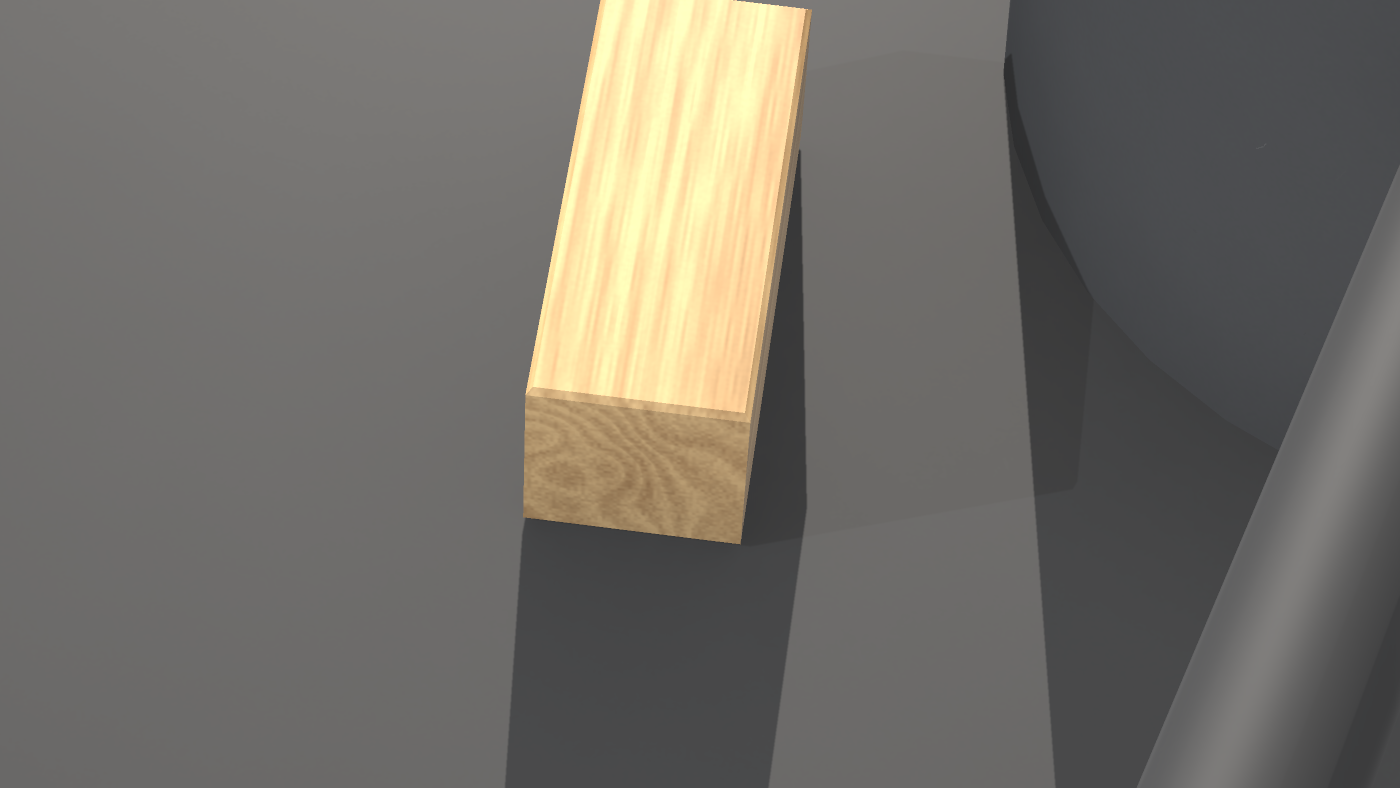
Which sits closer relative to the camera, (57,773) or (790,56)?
(57,773)

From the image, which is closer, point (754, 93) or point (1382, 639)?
point (1382, 639)

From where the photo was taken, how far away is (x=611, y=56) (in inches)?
24.54

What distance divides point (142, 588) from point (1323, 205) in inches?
6.41

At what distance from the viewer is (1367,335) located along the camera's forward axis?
19.64 inches

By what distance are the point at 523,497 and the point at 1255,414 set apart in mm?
101

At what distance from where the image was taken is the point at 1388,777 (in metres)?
0.588

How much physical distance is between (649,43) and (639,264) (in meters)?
0.040

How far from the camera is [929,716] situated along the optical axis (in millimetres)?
591

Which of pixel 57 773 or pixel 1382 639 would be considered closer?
pixel 1382 639

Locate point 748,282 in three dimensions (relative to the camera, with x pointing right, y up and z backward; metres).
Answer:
(0.006, 0.015, -0.599)

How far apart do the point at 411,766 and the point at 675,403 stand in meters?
0.058

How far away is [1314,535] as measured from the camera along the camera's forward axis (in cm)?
47.1

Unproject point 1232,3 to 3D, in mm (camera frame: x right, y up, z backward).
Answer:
(67, 49, -568)

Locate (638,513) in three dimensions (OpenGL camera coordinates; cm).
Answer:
(-0.8, -1.6, -60.4)

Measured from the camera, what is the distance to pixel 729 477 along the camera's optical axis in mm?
595

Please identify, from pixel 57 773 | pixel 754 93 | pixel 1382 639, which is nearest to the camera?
pixel 1382 639

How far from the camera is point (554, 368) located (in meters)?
0.589

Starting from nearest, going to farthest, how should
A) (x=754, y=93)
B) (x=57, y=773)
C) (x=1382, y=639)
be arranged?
1. (x=1382, y=639)
2. (x=57, y=773)
3. (x=754, y=93)

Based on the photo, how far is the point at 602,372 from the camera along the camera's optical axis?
58.9 centimetres

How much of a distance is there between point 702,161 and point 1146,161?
6.0 cm

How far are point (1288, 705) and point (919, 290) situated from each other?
0.631 ft

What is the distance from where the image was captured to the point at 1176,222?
0.605 metres
